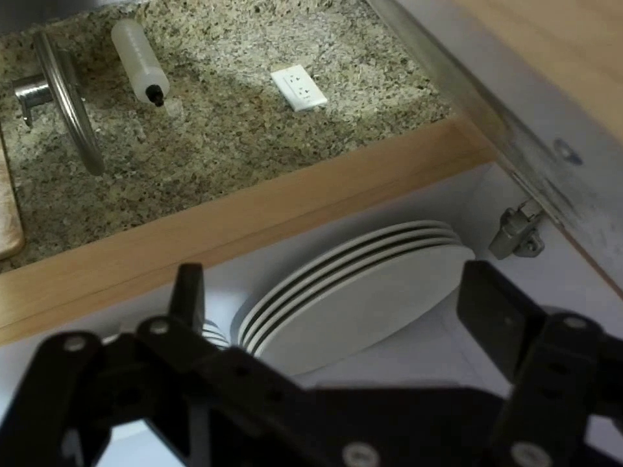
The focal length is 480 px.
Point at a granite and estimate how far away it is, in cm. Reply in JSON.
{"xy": [193, 150], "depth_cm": 82.4}
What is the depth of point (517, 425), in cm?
7.5
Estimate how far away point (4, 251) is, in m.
0.68
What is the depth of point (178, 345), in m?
0.11
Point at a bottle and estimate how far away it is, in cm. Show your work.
Location: (146, 75)
Edges: (125, 70), (155, 56)
Size in pixels = √((155 − 125)² + (70 − 56)²) = 33 px
Real size ≈ 5.9 cm
Distance = focal length × real size ÷ size in pixels = 480 × 5.9 ÷ 33 = 85.8 cm
